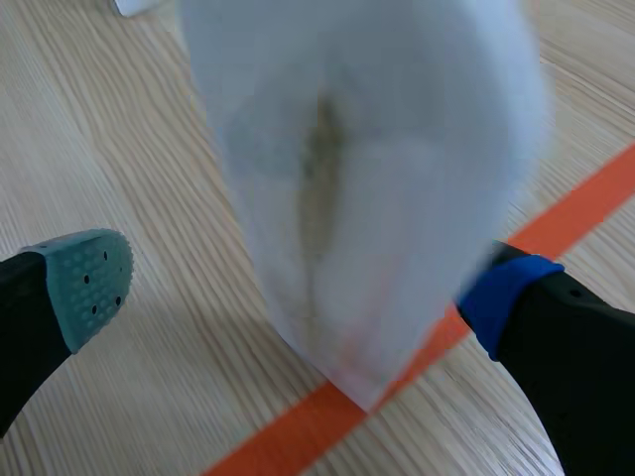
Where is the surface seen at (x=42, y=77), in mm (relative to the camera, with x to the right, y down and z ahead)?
(-181, -102, 245)

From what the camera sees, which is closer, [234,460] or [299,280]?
[234,460]

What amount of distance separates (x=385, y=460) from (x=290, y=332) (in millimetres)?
56

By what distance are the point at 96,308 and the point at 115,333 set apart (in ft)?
0.23

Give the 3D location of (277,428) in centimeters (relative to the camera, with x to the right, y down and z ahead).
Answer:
(-1.7, 6.9, 13.7)

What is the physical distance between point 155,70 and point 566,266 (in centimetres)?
25.5

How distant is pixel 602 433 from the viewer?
0.06 meters

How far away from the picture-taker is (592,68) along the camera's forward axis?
23.4cm

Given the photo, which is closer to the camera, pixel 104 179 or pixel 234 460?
pixel 234 460

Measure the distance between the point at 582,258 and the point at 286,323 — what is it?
132 millimetres

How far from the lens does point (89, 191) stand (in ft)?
0.64

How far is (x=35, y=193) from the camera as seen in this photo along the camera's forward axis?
19.6cm

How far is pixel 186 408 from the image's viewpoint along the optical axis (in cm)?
14.2

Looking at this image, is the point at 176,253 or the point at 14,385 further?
the point at 176,253

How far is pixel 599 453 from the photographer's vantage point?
2.54 inches

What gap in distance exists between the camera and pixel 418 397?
5.57 inches

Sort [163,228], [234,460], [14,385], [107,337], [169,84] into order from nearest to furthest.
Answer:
[14,385]
[234,460]
[107,337]
[163,228]
[169,84]

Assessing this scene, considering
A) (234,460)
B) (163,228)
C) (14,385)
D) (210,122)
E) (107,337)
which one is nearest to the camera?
(14,385)

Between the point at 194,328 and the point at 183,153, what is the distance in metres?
0.10

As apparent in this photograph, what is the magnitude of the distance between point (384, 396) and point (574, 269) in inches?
3.94

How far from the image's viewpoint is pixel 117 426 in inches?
5.46

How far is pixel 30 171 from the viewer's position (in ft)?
0.67

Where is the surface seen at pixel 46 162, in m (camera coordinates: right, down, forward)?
(-0.150, -0.040, 0.207)
